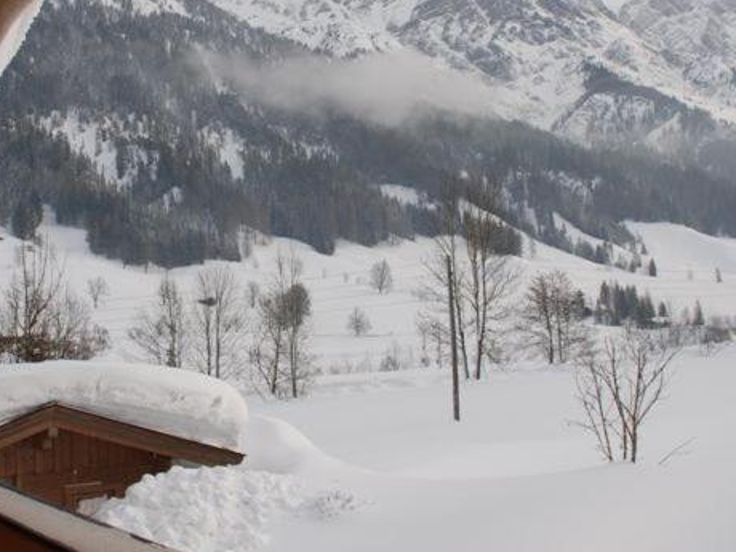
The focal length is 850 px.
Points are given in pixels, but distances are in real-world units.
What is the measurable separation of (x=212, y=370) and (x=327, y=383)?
7295 mm

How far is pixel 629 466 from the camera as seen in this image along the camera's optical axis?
1303 cm

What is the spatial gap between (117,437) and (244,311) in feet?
164

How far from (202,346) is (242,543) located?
3764cm

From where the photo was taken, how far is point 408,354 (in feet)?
187

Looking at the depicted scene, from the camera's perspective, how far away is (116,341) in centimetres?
5735

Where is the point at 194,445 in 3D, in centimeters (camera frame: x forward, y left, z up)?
(1384, 285, -277)

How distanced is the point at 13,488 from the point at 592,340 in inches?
1846

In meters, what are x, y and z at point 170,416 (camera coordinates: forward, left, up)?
(13.71, 3.23, -2.29)

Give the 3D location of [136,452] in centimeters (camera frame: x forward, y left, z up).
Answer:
(1365, 376, -286)

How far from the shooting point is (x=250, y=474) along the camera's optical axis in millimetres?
13799

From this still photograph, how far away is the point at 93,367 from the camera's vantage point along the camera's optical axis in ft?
43.6

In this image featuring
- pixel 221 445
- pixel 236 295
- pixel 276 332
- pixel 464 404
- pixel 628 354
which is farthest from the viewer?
pixel 236 295

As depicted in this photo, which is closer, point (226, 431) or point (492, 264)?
point (226, 431)

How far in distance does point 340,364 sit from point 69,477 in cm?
4150

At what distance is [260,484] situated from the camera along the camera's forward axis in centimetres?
1353

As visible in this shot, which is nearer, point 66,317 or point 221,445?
point 221,445

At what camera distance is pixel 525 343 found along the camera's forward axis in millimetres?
43910

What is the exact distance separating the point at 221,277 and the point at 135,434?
53220mm

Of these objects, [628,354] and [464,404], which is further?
[628,354]

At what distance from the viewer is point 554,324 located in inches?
1850

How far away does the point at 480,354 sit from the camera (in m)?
32.2

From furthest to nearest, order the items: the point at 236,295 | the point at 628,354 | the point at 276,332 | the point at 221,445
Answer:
the point at 236,295 > the point at 276,332 > the point at 628,354 > the point at 221,445
